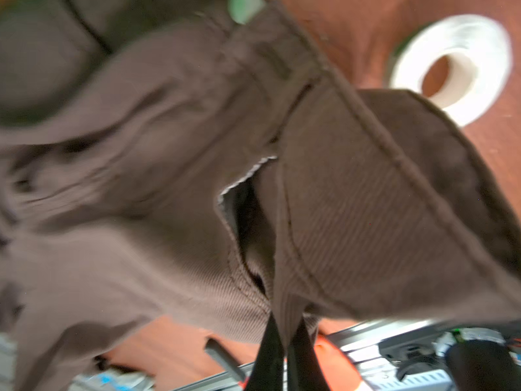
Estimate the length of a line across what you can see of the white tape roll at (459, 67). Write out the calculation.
True size ~ 5.3 cm
Opposite edges: (413, 37), (503, 88)
Apparent size = sqrt((503 - 413)**2 + (88 - 37)**2) = 103 px
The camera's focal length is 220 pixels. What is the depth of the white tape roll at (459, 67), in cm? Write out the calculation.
Depth = focal length * true size / apparent size = 220 * 5.3 / 103 = 11.3 cm
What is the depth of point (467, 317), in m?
0.064
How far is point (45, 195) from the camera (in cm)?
18.6
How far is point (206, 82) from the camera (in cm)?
14.3
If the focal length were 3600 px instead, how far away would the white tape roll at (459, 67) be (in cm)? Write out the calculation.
Depth = focal length * true size / apparent size = 3600 * 5.3 / 103 = 185.2 cm
